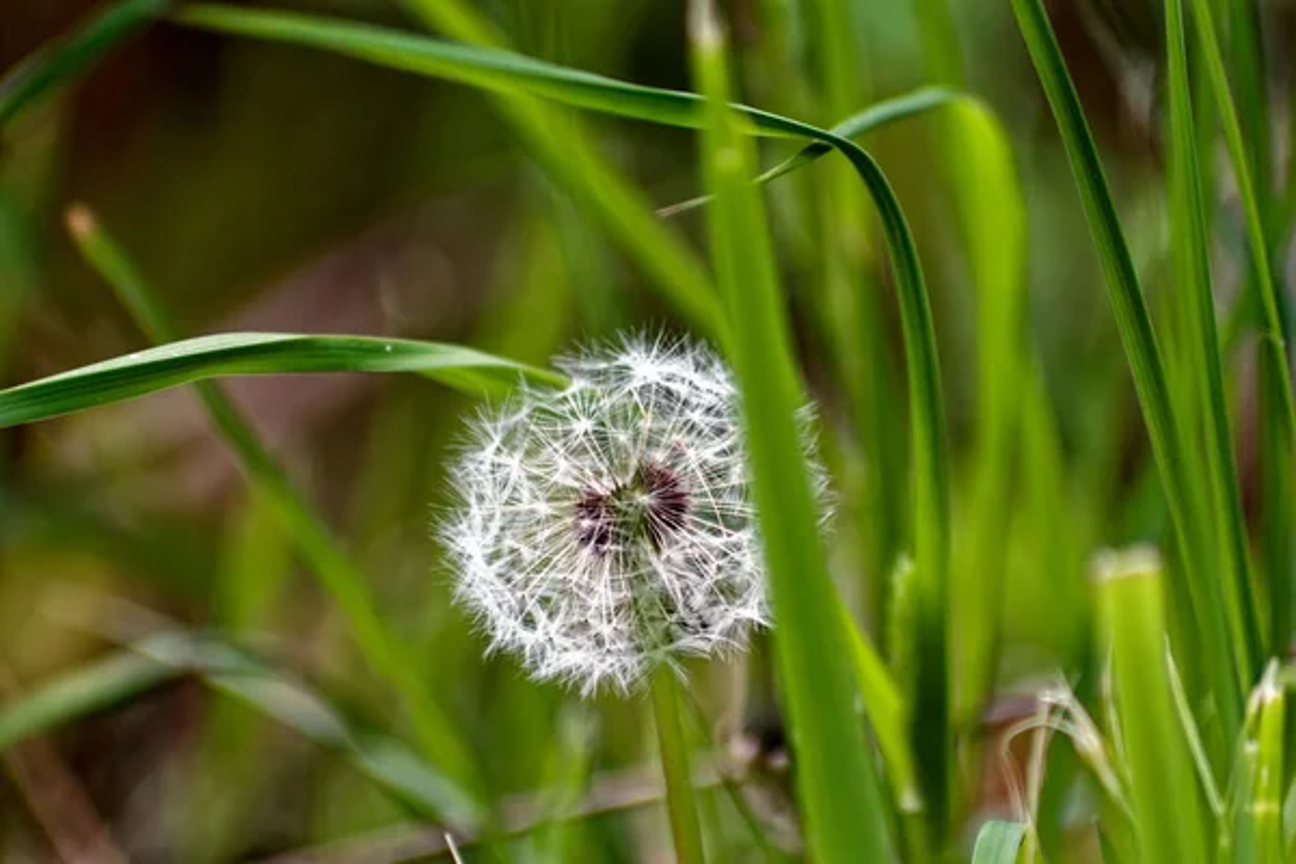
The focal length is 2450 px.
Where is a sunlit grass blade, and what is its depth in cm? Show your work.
Location: (927, 493)
Endpoints: (862, 150), (940, 830)
Span in the image = sqrt((940 - 862)^2 + (830 - 150)^2) = 684 px
True span: about 8.0 cm
Depth = focal length * true span / span in the image = 2450 * 8.0 / 684 = 28.7 cm
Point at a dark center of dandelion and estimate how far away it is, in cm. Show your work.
Location: (633, 510)
Endpoints: (577, 532), (687, 491)
Span in the image = sqrt((687 - 577)^2 + (532 - 491)^2) = 117 px
True span: about 1.3 cm
Depth = focal length * true span / span in the image = 2450 * 1.3 / 117 = 27.2 cm
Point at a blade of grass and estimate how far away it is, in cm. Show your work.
Location: (992, 387)
Endpoints: (970, 729), (988, 111)
Span in the image = sqrt((988 - 970)^2 + (729 - 111)^2) = 618 px
True span: about 8.8 cm
Depth = focal length * true span / span in the image = 2450 * 8.8 / 618 = 34.9 cm
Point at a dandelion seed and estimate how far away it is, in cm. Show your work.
Location: (610, 517)
Endpoints: (567, 681), (662, 340)
Span in the image = sqrt((662 - 567)^2 + (681 - 340)^2) = 354 px
True span: about 4.1 cm
Depth = focal length * true span / span in the image = 2450 * 4.1 / 354 = 28.4 cm
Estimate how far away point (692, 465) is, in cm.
28.3
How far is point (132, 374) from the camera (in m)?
0.26
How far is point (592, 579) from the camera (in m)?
0.28
